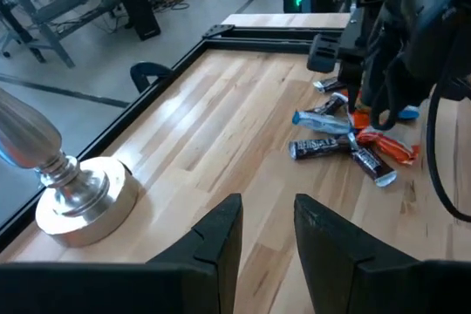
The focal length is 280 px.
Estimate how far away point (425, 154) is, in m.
0.346
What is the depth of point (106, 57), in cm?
317.2
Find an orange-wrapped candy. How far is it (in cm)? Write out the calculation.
Location: (403, 152)
Endpoints: (362, 130), (416, 156)
Size in the image = sqrt((416 - 362)**2 + (156 - 130)**2) = 60 px
True size ~ 7.0 cm
Distance = focal length * true size / size in the image = 280 * 7.0 / 60 = 32.7 cm
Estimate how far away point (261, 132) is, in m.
0.436
